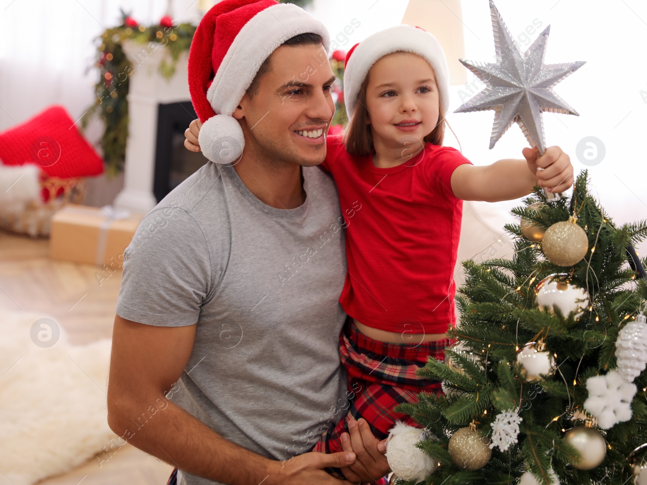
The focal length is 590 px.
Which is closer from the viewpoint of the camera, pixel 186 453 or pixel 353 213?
pixel 186 453

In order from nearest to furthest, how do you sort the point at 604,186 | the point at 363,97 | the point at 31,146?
the point at 363,97
the point at 604,186
the point at 31,146

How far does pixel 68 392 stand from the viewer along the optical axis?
247cm

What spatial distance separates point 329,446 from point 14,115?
4415mm

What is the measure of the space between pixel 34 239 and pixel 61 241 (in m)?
0.56

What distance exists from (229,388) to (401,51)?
87cm

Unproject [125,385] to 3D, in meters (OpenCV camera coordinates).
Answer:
(-0.40, 0.29, 1.21)

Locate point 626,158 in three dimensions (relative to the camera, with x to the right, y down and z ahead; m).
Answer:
(1.70, -0.47, 3.34)

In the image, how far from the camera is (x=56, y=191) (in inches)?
170

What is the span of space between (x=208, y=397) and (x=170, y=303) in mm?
271

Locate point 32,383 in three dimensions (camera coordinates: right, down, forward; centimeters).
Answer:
(-123, 59, 250)

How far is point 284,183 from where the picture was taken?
1.41 m

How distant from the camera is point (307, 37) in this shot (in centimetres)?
139

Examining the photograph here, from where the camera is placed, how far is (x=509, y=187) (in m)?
1.12

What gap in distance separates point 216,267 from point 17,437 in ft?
4.78

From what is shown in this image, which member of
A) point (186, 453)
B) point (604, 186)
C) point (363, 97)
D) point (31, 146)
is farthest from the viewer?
point (31, 146)

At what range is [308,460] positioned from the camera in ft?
4.35

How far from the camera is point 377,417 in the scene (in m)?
1.34

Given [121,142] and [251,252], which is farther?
[121,142]

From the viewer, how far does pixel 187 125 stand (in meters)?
4.22

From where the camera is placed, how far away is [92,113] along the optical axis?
4551 millimetres

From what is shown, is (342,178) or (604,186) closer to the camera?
(342,178)

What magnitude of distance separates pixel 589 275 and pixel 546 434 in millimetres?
248
